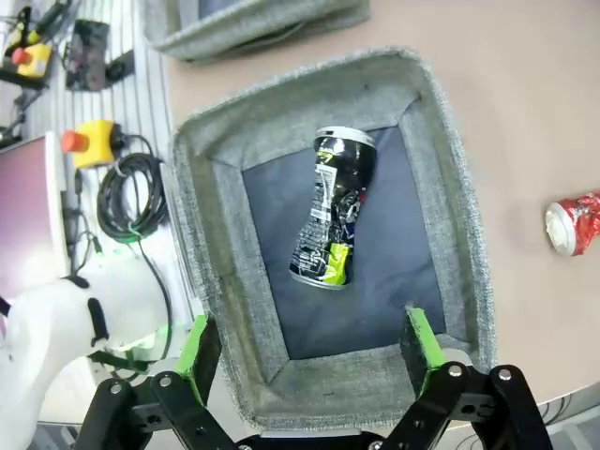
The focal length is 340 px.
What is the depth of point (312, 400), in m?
0.300
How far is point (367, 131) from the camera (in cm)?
30.0
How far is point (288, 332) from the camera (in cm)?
32.7
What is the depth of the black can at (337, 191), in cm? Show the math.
Physical size ≈ 12.7 cm
Opposite edges: (318, 285), (350, 128)
Size in pixels = √((350 − 318)² + (285 − 128)²) = 160 px
Depth = focal length × physical size / size in pixels = 340 × 12.7 / 160 = 27.0 cm
